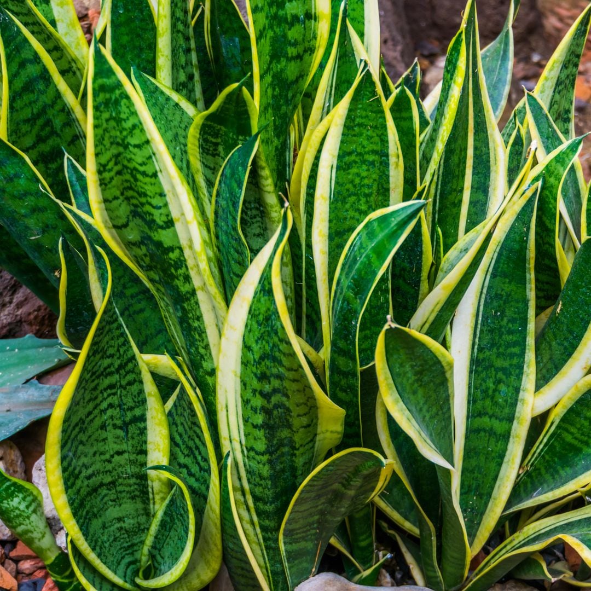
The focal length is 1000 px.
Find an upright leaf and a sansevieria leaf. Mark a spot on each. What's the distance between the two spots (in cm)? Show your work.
Upright leaf: at (152, 226), depth ≈ 81.4 cm
Sansevieria leaf: at (492, 371), depth ≈ 85.8 cm
Offset in the image plane ≈ 31.0 cm
Depth offset = 85.8 - 81.4 = 4.4 cm
Straight-line distance = sqrt(offset in the image plane^2 + depth offset^2) = sqrt(31.0^2 + 4.4^2) = 31.3 cm
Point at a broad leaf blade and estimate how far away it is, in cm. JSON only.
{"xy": [276, 407], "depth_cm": 76.7}
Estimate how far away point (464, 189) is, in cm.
93.4
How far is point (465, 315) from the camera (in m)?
0.857
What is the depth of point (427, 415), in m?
0.765
